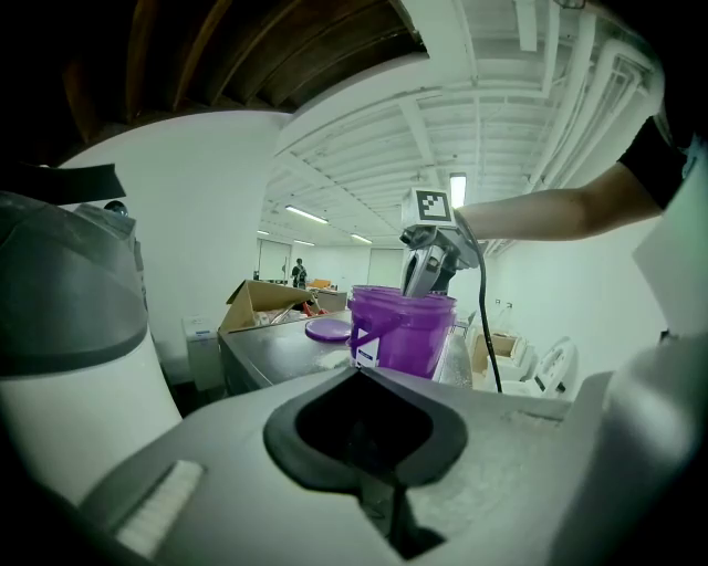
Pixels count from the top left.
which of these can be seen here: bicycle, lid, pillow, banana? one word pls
Lid
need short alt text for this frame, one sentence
A person's arm holds a gripper with a square marker over a purple bucket in a white-walled workspace.
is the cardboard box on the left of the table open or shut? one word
Open
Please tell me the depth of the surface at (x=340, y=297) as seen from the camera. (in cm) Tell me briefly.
356 cm.
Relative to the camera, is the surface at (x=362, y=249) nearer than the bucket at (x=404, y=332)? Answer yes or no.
no
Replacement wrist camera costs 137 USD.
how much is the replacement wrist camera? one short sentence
The replacement wrist camera costs 137 USD.
